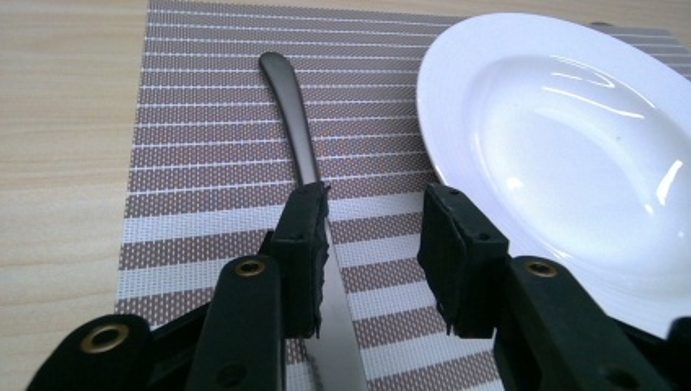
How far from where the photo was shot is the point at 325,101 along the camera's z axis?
0.202 meters

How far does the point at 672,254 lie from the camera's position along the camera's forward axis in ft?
0.593

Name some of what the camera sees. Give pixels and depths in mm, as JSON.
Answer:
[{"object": "striped placemat", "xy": [202, 123], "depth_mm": 179}, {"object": "dark table knife", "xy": [297, 129], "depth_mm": 184}, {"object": "white plate", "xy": [563, 139], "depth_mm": 216}]

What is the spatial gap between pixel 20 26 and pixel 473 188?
0.804ft

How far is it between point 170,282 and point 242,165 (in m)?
0.062

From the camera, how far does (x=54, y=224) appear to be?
14.1 cm

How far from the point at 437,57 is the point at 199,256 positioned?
152 millimetres

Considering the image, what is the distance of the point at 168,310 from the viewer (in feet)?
0.439

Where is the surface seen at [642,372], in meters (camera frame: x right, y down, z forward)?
(0.041, 0.024, 0.048)

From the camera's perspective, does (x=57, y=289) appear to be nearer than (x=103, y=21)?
Yes

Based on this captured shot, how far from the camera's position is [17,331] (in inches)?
4.77

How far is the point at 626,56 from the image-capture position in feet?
0.753

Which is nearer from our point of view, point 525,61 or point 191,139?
point 191,139

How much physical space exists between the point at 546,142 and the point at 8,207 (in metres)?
0.268

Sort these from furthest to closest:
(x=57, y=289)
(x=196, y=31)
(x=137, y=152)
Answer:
(x=196, y=31), (x=137, y=152), (x=57, y=289)

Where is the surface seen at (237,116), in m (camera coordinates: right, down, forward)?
(-0.057, -0.042, 0.185)

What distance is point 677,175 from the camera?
0.208m

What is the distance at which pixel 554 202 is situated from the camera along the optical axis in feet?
0.623
